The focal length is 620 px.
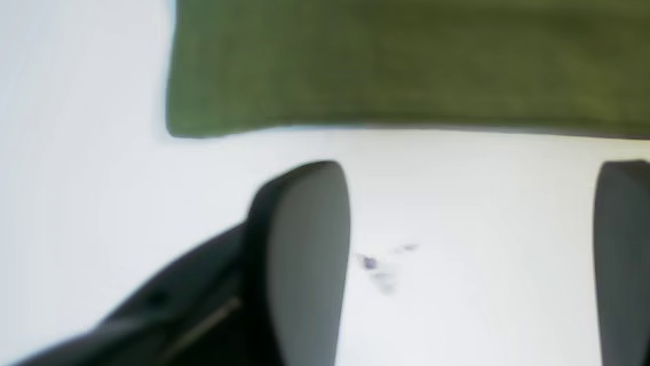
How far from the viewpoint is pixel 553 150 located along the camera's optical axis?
18.0cm

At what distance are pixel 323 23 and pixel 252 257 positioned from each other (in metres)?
0.131

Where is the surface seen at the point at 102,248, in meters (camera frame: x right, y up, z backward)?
(-0.060, -0.019, -0.196)

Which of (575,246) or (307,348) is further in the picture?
(575,246)

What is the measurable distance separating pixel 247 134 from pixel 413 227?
5.7 centimetres

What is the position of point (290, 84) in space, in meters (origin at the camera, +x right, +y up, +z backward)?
(-0.009, 0.030, -0.202)

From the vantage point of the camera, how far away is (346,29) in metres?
0.204

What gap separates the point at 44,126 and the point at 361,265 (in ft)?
0.335

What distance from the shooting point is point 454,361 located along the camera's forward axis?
167mm

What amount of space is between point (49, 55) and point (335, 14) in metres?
0.086

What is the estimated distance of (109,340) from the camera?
7.6cm

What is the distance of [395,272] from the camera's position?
0.178 m

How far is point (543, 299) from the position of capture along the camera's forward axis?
167mm

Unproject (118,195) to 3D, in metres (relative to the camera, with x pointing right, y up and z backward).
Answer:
(-0.057, -0.004, -0.200)

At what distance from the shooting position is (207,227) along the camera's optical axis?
192mm

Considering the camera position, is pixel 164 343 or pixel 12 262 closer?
pixel 164 343

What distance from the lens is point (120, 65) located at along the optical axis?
0.698ft

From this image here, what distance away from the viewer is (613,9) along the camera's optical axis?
19.0 cm

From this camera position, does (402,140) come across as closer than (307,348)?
No

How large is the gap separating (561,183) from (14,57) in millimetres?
168

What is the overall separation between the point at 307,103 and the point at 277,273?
0.374ft
